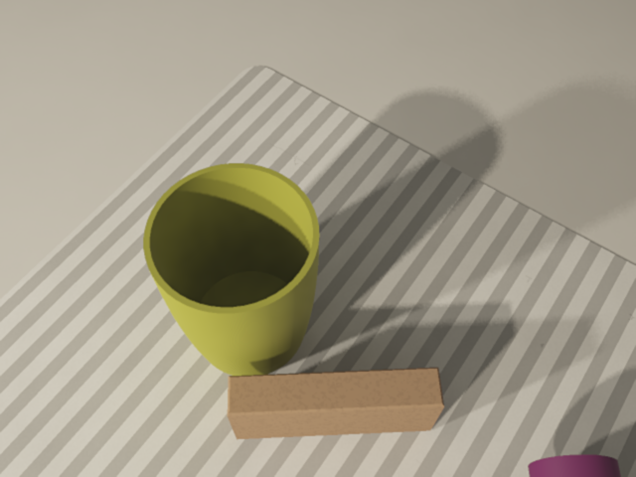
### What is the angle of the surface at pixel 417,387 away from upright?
approx. 90°

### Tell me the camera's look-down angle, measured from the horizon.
approx. 59°

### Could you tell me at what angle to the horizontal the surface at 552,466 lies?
approx. 46°

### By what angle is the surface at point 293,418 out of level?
approx. 90°

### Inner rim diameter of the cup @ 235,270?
approx. 5.3 cm

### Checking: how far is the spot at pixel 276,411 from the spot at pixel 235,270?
approx. 7.6 cm

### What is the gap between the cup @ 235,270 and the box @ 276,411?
approx. 0.6 cm

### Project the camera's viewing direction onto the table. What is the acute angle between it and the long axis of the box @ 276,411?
approx. 87°

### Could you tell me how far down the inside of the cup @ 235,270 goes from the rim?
approx. 6.9 cm

